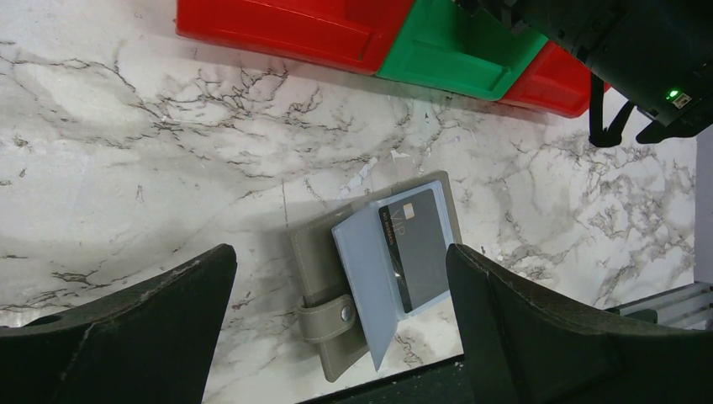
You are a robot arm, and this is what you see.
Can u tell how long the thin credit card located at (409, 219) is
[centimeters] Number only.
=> 8.5
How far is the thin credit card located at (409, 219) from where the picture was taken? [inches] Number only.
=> 10.9
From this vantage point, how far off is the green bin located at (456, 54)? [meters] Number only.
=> 0.251
